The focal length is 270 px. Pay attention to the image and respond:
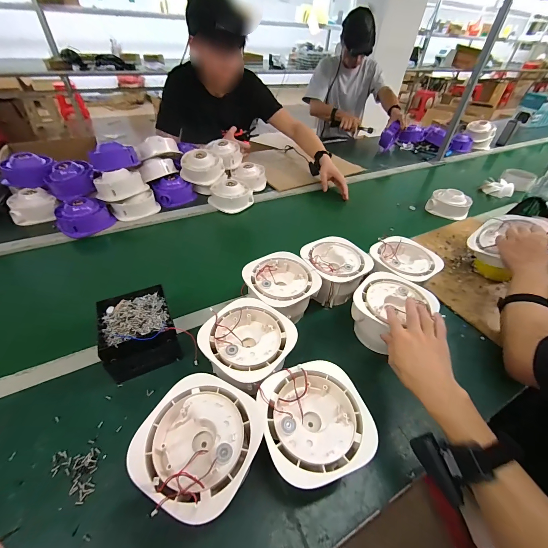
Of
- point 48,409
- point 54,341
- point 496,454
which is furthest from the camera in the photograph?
point 54,341

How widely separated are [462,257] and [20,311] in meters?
1.398

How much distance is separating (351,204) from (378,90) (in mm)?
1005

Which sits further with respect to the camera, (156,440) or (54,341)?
(54,341)

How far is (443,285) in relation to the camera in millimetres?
673

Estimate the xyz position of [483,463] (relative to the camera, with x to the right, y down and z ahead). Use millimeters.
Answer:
(219, 198, 284)

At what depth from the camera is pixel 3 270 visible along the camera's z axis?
0.773 metres

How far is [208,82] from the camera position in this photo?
1061 mm

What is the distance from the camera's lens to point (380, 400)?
472 mm

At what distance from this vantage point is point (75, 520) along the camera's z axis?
1.108 ft

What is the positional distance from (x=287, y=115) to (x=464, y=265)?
3.007 feet

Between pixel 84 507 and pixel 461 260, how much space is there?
0.949 meters

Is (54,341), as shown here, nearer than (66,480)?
No

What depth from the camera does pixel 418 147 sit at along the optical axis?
4.910ft

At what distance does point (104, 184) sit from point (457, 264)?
102.1 centimetres

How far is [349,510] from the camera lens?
1.159 feet

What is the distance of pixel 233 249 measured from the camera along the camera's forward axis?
1.108 m

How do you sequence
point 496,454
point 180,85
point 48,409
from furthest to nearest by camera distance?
point 180,85 → point 48,409 → point 496,454

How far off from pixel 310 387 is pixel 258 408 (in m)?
0.085

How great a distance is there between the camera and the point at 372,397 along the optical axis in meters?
0.481

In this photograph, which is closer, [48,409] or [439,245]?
[48,409]

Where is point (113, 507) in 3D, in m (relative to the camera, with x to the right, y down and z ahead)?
(-0.208, 0.302, 0.349)

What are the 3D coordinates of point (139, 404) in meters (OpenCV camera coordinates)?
(-0.219, 0.213, 0.441)
